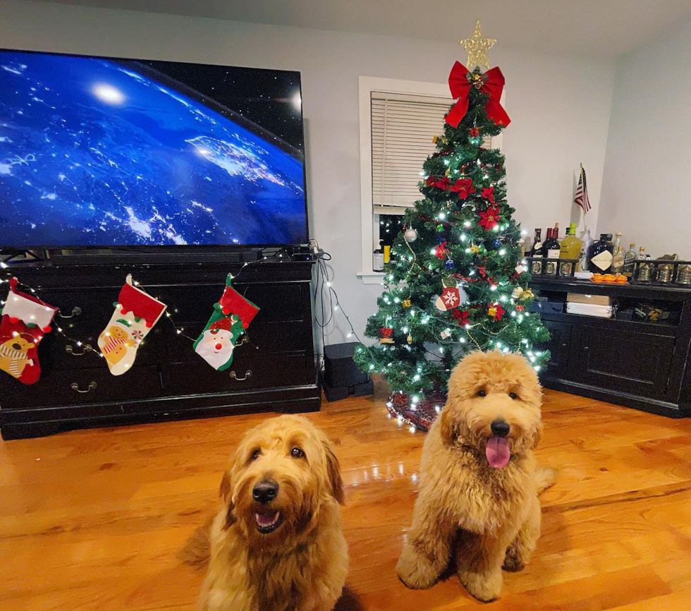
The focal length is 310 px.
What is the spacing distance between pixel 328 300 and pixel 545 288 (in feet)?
5.32

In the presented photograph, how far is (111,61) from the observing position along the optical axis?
1.75m

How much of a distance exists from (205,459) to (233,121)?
77.4 inches

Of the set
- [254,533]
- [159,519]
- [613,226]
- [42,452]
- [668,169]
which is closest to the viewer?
[254,533]

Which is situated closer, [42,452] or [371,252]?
[42,452]

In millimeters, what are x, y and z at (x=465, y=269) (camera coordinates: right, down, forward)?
(681, -203, 1779)

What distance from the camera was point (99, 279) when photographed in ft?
5.71

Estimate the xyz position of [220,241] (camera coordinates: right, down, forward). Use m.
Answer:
(-0.81, -0.41, 2.03)

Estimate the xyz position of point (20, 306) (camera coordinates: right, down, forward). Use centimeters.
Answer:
(-170, 1, 163)

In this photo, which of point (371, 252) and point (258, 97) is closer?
point (258, 97)

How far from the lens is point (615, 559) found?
1.14 m

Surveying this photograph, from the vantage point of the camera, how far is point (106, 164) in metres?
1.83

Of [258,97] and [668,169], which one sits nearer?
[258,97]

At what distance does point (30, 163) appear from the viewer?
175cm

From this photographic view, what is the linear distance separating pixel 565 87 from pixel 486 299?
2157 millimetres

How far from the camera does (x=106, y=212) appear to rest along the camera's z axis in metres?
1.87

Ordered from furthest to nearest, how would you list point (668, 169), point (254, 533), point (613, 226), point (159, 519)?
point (613, 226) → point (668, 169) → point (159, 519) → point (254, 533)

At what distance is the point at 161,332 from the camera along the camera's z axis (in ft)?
6.08

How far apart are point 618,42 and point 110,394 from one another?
4312 mm

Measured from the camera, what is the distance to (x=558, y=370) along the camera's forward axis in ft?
7.61

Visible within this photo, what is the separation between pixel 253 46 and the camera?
7.02ft

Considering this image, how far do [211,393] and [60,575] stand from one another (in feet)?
3.20

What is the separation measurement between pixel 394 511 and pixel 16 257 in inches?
111
